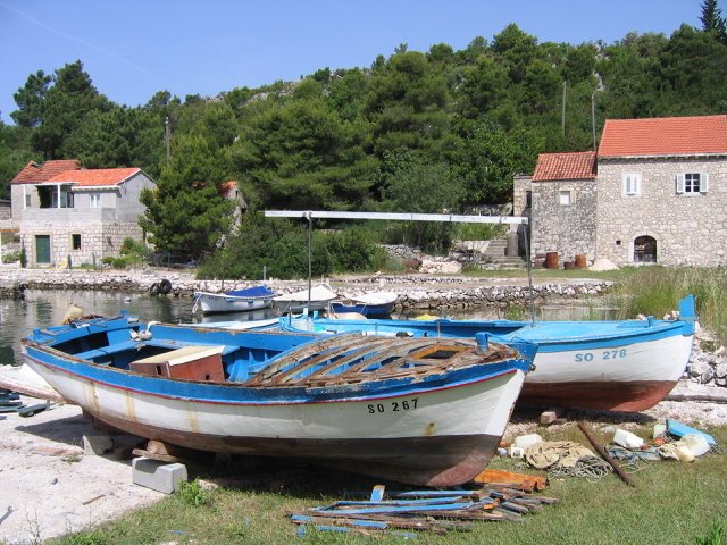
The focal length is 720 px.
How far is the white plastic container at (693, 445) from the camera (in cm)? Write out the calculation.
Edge pixels: (685, 434), (706, 452)
Actual span ≈ 31.8 cm
Span in the image = √((706 - 685)² + (452 - 434)²) = 28 px
Depth = focal length · actual span / span in the image = 720 · 31.8 / 28 = 817.7 cm
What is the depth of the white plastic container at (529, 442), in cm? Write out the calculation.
Edge pixels: (512, 445), (542, 439)
Actual span ≈ 38.3 cm
Span in the image = √((542 - 512)² + (445 - 439)²) = 31 px
Depth = focal length · actual span / span in the image = 720 · 38.3 / 31 = 889.5 cm
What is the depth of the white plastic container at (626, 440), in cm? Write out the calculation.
Edge pixels: (613, 435), (644, 445)
Actual span ≈ 38.5 cm
Span in the image = √((644 - 613)² + (445 - 435)²) = 33 px
Depth = focal length · actual span / span in the image = 720 · 38.5 / 33 = 840.0 cm
